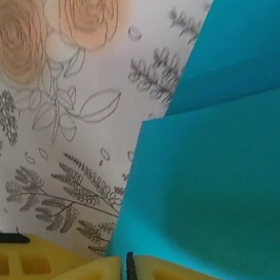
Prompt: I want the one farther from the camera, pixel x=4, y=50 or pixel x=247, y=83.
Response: pixel x=4, y=50

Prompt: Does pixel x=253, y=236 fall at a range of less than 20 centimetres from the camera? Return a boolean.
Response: true

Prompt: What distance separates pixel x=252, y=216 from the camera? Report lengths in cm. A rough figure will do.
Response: 10 centimetres

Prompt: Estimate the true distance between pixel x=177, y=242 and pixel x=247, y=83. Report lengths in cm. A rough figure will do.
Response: 5 centimetres

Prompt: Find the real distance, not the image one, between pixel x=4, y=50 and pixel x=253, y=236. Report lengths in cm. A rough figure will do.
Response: 11 centimetres

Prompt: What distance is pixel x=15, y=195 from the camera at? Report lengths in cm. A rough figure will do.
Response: 17 centimetres

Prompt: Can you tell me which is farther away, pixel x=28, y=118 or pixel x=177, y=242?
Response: pixel x=28, y=118

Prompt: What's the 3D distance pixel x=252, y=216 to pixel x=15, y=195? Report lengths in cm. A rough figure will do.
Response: 11 centimetres

